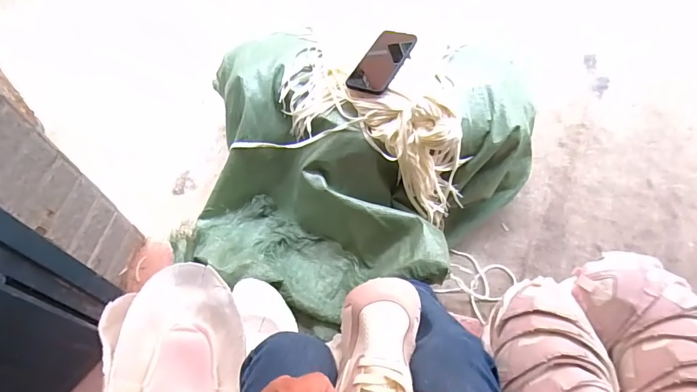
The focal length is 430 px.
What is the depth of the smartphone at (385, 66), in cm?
84.3
